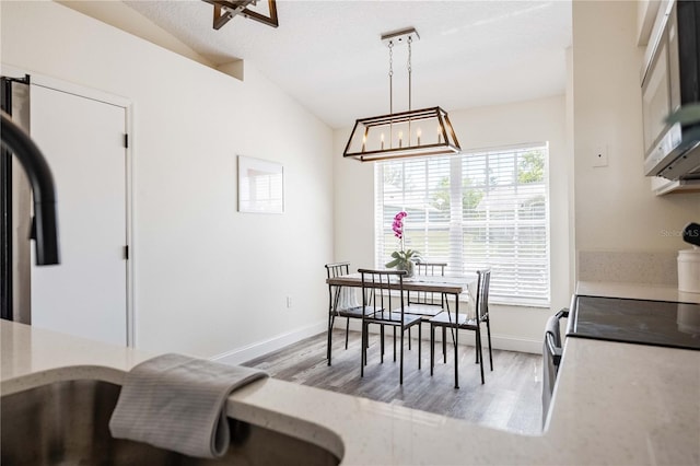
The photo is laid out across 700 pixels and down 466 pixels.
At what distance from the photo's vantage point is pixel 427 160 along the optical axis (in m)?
4.55

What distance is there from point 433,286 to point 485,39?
1.95 m

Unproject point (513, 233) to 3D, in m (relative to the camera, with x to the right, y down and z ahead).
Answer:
(1.62, 0.01, 4.10)

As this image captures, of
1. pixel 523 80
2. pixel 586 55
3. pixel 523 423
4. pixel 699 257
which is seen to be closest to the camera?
pixel 699 257

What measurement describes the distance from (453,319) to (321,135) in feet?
8.77

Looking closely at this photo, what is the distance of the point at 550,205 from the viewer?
3.88 m

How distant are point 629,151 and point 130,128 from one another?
3.01m

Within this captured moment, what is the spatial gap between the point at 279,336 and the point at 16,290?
2.32 meters

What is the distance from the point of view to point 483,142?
13.8 ft

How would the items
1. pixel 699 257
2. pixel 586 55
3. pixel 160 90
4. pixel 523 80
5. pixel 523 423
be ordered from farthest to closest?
1. pixel 523 80
2. pixel 160 90
3. pixel 523 423
4. pixel 586 55
5. pixel 699 257

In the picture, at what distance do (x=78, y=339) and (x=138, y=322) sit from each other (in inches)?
82.6

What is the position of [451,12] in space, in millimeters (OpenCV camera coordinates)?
(711, -1549, 2914)

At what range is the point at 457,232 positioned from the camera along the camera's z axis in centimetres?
440

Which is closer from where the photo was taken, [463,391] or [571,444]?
[571,444]

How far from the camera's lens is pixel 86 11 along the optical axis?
9.00 ft

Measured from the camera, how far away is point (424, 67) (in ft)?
12.1

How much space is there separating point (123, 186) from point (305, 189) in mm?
2095

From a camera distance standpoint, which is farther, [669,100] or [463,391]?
[463,391]

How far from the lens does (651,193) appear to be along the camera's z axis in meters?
1.94

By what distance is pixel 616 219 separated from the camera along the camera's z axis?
2012 mm

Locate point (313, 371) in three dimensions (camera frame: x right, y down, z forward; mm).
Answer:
(-314, 1185, 3551)

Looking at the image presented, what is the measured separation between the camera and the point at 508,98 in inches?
158
